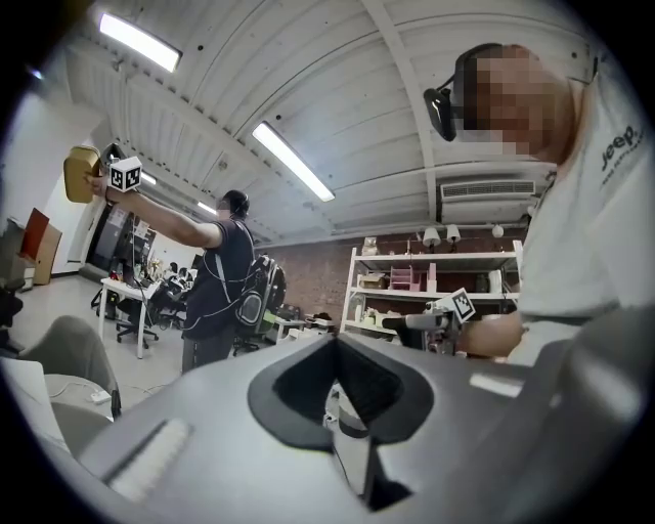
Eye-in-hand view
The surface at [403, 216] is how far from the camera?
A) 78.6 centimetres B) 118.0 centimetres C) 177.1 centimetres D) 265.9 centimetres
D

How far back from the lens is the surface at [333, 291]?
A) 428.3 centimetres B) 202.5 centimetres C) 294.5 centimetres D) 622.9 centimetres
C

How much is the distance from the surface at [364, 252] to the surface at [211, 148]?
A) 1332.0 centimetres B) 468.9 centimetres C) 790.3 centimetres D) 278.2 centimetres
D

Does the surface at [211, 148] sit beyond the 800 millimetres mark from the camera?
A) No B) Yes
B

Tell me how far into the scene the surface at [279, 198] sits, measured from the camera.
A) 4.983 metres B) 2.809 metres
B

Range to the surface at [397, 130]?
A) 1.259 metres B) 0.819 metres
A

